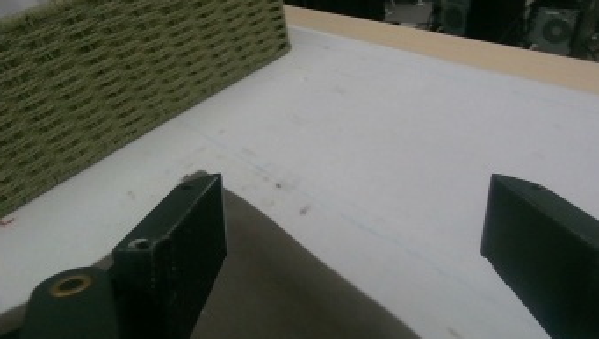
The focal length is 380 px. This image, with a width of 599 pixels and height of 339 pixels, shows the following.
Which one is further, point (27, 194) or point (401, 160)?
point (27, 194)

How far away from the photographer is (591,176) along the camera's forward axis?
0.723 feet

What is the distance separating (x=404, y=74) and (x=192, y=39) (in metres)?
0.195

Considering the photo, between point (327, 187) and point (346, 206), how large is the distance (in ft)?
0.076

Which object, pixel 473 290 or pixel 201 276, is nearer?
pixel 201 276

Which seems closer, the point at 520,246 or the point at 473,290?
the point at 520,246

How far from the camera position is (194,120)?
1.168ft

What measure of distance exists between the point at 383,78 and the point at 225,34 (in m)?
0.155

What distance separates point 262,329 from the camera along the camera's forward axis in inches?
7.44

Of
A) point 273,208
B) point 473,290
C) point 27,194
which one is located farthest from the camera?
point 27,194

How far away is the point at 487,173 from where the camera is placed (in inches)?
9.38

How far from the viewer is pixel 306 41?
444mm

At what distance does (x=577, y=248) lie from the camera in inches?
2.66

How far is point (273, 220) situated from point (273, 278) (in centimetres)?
4.4

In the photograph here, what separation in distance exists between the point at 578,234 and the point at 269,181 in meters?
0.217

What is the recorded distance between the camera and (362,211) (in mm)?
234

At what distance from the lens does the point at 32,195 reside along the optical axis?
30.5 cm

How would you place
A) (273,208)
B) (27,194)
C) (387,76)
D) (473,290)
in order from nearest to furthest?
(473,290) < (273,208) < (27,194) < (387,76)

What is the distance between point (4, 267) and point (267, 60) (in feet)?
0.940

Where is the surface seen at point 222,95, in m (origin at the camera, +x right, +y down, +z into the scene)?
(-0.075, -0.072, 0.381)

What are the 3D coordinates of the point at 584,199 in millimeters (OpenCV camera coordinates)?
(163, 17, 209)

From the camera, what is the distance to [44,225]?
0.925 feet

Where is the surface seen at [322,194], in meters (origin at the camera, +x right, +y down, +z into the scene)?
(0.015, 0.016, 0.252)
